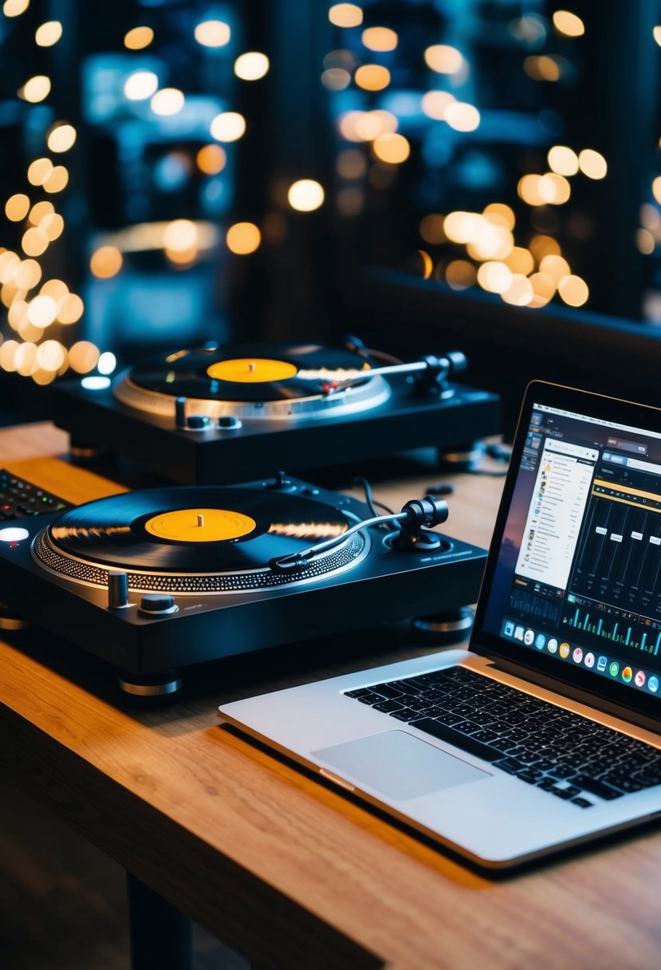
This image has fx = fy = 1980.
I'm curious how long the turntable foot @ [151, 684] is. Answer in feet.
0.2 feet or so.
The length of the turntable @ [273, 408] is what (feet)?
close to 1.7 feet
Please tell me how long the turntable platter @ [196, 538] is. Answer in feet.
Roughly 1.0 feet.
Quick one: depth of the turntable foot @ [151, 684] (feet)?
5.6 feet.
